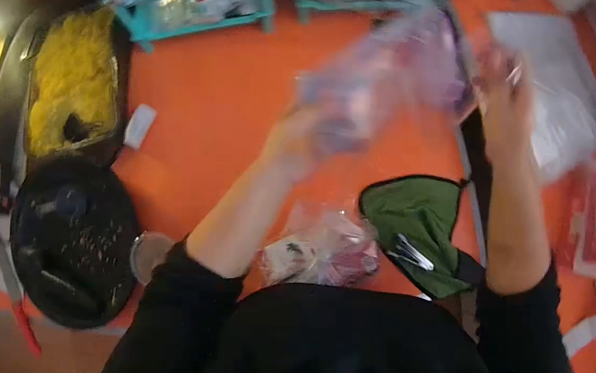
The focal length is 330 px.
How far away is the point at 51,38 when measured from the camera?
599mm

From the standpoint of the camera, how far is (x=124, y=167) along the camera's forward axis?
1.821 ft

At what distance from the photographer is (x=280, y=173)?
353 millimetres

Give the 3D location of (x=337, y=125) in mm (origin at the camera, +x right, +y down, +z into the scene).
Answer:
(43, -67, 352)

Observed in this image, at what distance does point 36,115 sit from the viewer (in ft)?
1.826

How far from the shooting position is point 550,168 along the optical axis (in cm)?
48.2

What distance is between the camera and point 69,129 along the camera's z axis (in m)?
0.567

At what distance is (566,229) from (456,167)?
26.9 centimetres

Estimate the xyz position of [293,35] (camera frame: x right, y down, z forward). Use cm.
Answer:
(-1.1, -30.5, 61.7)

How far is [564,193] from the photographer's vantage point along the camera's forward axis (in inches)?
18.64

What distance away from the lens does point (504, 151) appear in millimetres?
261

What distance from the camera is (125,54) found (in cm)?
60.4

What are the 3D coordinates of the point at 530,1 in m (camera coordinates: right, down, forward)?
(0.565, -0.427, 0.548)
